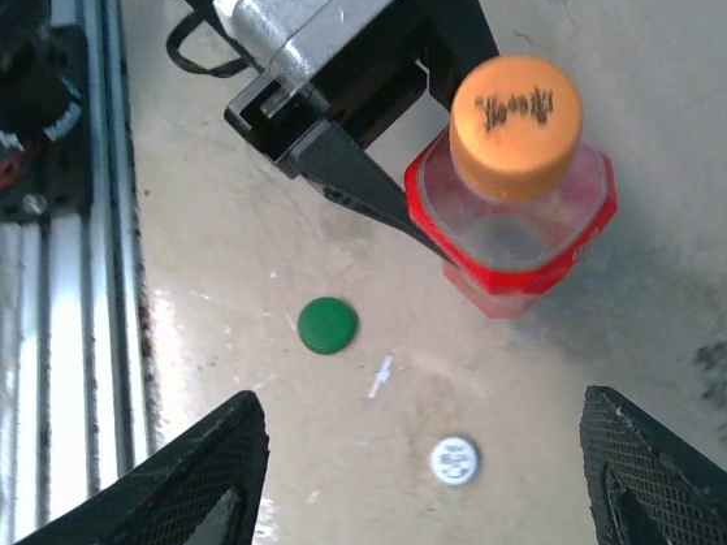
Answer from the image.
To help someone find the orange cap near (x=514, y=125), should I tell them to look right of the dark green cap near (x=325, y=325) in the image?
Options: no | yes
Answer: yes
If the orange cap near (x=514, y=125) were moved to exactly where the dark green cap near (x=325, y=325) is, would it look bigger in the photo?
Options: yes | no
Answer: no
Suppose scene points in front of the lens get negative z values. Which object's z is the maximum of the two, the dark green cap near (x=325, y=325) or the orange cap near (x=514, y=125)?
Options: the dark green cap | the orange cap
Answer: the orange cap
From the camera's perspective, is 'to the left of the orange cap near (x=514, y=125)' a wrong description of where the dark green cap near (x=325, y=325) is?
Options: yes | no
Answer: no
